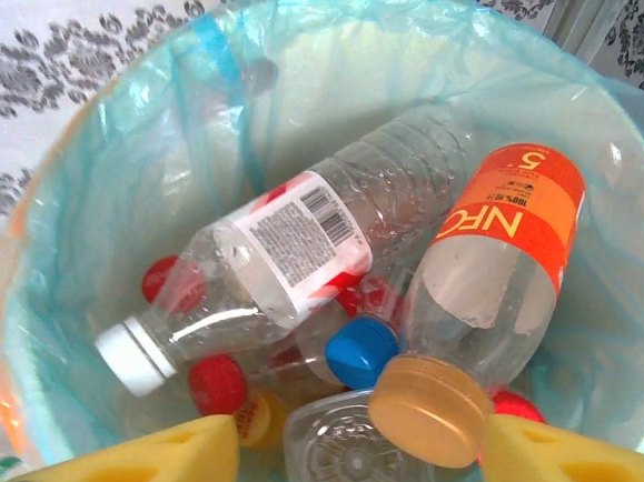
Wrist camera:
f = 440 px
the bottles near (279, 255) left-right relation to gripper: left
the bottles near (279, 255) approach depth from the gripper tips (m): 0.10
